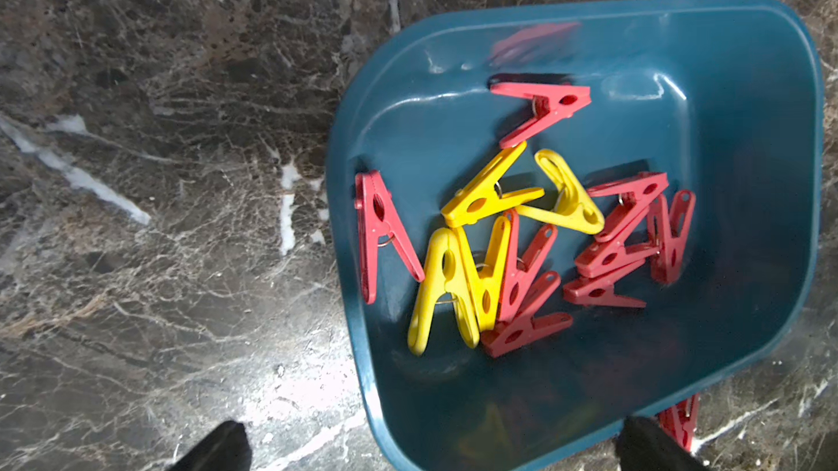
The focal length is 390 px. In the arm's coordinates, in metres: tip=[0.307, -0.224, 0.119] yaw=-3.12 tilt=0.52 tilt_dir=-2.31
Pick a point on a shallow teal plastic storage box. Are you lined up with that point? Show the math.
Shallow teal plastic storage box: at (754, 9)
Spot straight below the gripper: (352, 304)
Error right in the picture ≈ 0.168 m
Error up in the picture ≈ 0.125 m
Picture right, in the arm's axes = (cos(yaw), sin(yaw)) = (cos(-3.12), sin(-3.12)) = (-1.000, -0.022)
Picture up, in the arm's axes = (-sin(yaw), cos(yaw)) = (0.022, -1.000)
Move = error right × picture right + error up × picture up = 0.168 × (-1.000, -0.022) + 0.125 × (0.022, -1.000) = (-0.165, -0.129) m
New position = tip + move = (0.307, -0.224) + (-0.165, -0.129) = (0.142, -0.353) m
Distance to move = √((-0.165)² + (-0.129)²) = 0.209 m
Lined up (within 0.02 m)? 0.209 ≥ 0.02, so no
